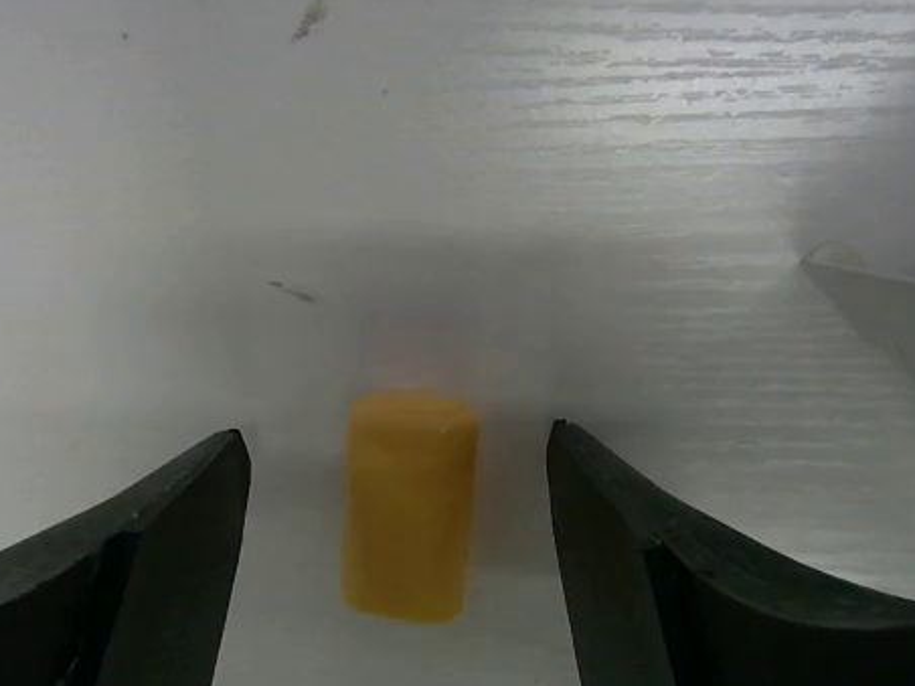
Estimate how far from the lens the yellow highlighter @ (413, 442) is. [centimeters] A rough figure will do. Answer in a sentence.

That's 15 centimeters.

